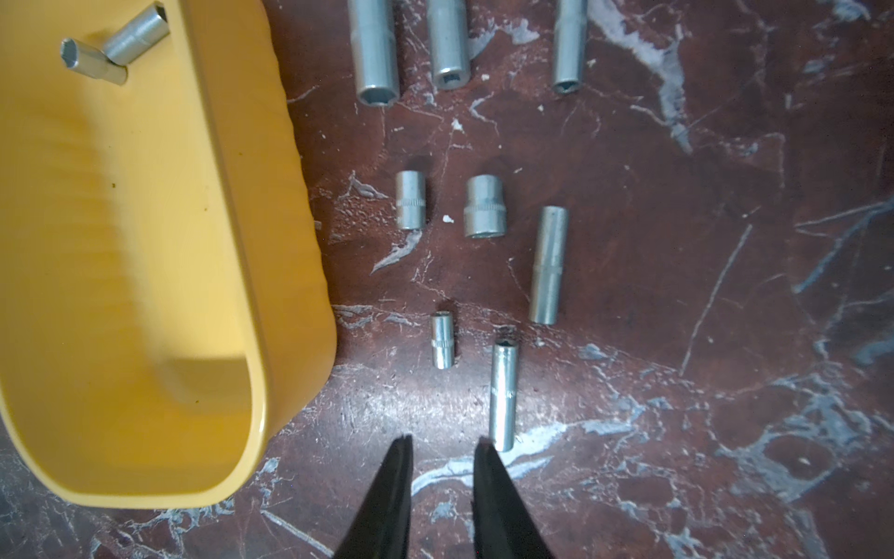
1. Is the width of the silver socket at (485,210) smaller than 3 cm? True or false?
True.
2. To move the long thin socket at (554,216) onto the spot where the silver socket at (485,210) is, which way and how far in camera left/right, up/down and forward/back?
Left by 2.8 cm, then up by 0.3 cm, then forward by 0.2 cm.
